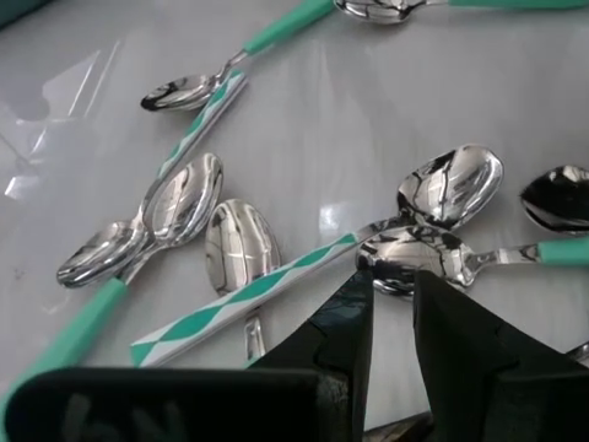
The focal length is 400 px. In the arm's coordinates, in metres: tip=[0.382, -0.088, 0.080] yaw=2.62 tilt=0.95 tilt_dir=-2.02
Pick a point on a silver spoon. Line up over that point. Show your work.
Silver spoon: at (574, 204)
Where the gripper would land: (395, 370)
Gap right in the image ≈ 0.089 m
Gap up in the image ≈ 0.067 m
Image right, in the arm's axes = (cos(yaw), sin(yaw)) = (cos(2.62), sin(2.62)) = (-0.867, 0.498)
Image up, in the arm's axes = (-sin(yaw), cos(yaw)) = (-0.498, -0.867)
Move = gap right · image right + gap up · image up = 0.089 · (-0.867, 0.498) + 0.067 · (-0.498, -0.867) = (-0.111, -0.014) m
Target = tip + move = (0.382, -0.088) + (-0.111, -0.014) = (0.271, -0.102) m
Distance to move = √((-0.111)² + (-0.014)²) = 0.112 m
Already lined up (within 0.02 m)? 0.112 ≥ 0.02, so no
